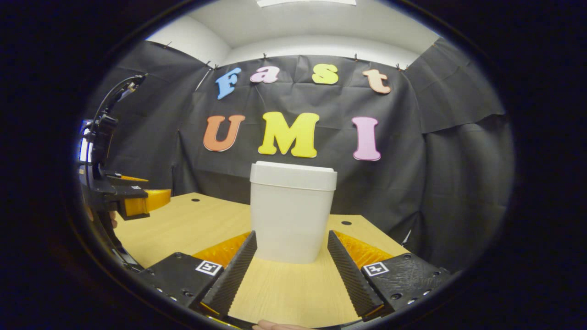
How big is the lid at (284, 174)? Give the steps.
Real size ≈ 18.1 cm
Edges: (251, 171), (336, 180)
Size in the image = √((336 - 251)² + (180 - 171)²) = 85 px
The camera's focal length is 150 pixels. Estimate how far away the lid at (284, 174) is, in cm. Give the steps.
Distance = focal length · real size / size in the image = 150 · 18.1 / 85 = 31.9 cm
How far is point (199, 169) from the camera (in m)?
0.879
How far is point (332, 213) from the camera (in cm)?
82.5
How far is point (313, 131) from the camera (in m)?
0.832
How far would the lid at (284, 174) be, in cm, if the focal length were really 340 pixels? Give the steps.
Distance = focal length · real size / size in the image = 340 · 18.1 / 85 = 72.4 cm
